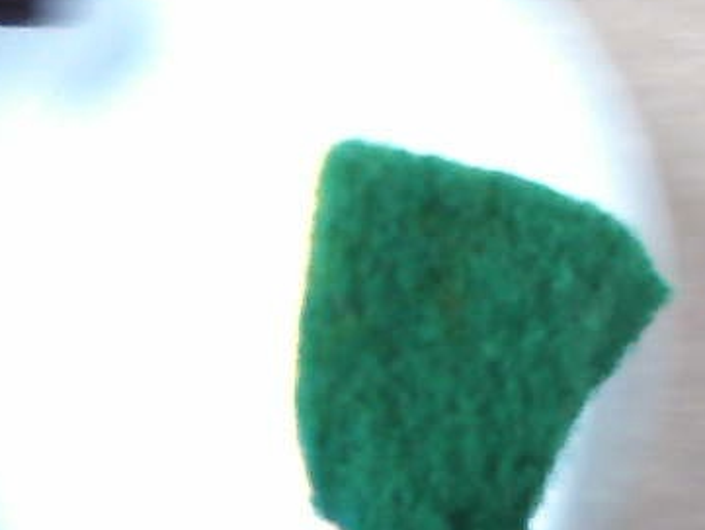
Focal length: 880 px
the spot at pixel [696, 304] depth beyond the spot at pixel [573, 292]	21.5 cm
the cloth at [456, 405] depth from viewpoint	9.8 cm
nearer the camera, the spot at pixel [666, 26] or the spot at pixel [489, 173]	The spot at pixel [489, 173]
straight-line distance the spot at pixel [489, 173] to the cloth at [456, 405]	2.9 cm
